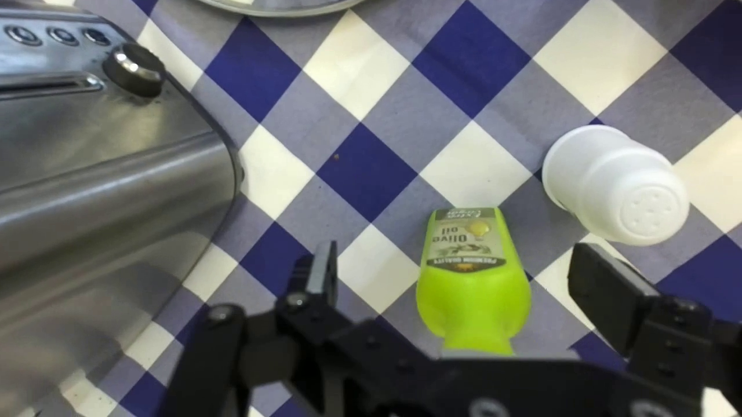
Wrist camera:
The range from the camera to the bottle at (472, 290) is 5.9 inches.
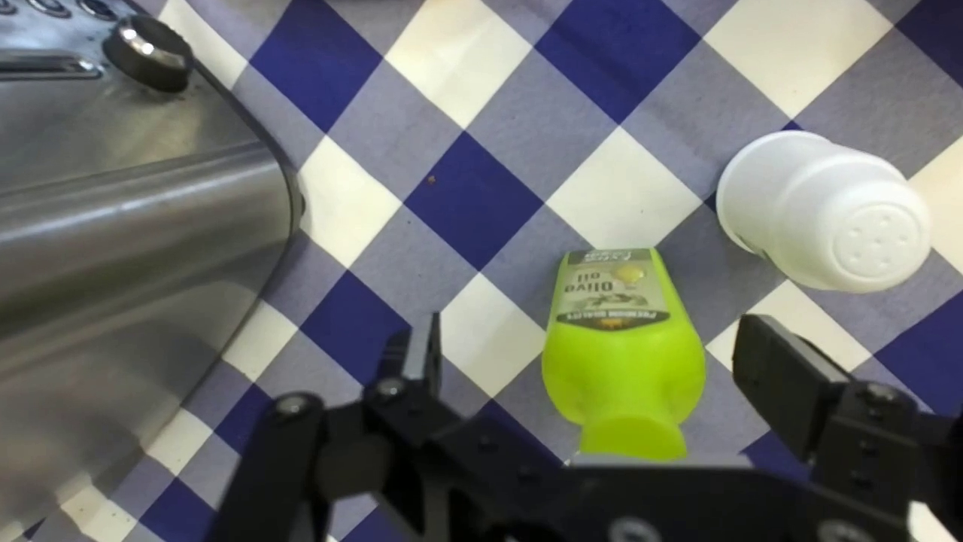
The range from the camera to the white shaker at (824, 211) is 5.5 inches.
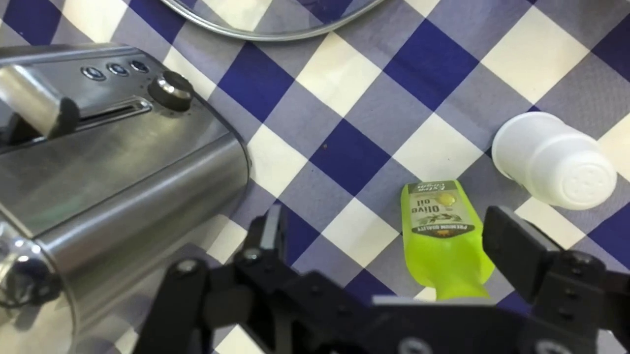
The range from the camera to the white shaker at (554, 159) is 6.8 inches.
